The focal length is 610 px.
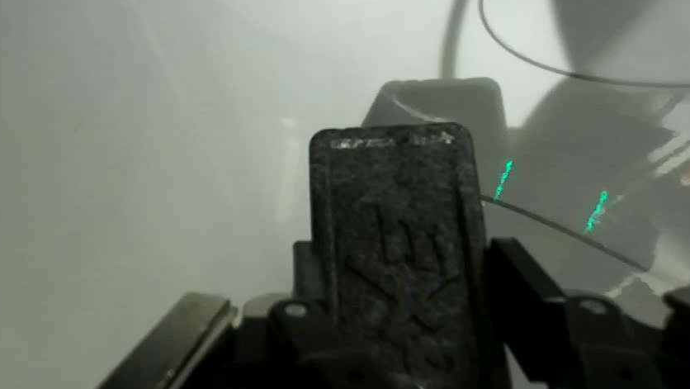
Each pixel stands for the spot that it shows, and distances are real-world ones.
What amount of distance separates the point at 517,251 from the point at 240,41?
20.5cm

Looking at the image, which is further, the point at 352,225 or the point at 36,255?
the point at 36,255

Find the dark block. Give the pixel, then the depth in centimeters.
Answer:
(404, 182), 17.0 centimeters

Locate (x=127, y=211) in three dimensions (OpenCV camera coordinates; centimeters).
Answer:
(-10.1, 0.8, 27.4)

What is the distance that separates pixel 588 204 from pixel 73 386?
0.220 m

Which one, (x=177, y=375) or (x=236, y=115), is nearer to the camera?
(x=177, y=375)

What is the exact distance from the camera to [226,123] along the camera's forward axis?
287 millimetres

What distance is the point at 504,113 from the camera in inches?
10.51

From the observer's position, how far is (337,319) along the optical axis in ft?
0.490

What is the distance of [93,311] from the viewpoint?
25.5 cm

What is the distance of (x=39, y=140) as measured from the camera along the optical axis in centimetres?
30.5

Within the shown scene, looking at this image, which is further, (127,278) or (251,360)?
(127,278)

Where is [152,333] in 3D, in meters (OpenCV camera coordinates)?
(-0.036, 0.026, 0.111)

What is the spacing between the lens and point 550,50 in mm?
280

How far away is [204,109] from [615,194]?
0.185m

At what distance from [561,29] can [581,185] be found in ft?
0.268

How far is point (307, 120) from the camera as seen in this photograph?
11.05 inches

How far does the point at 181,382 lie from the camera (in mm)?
97
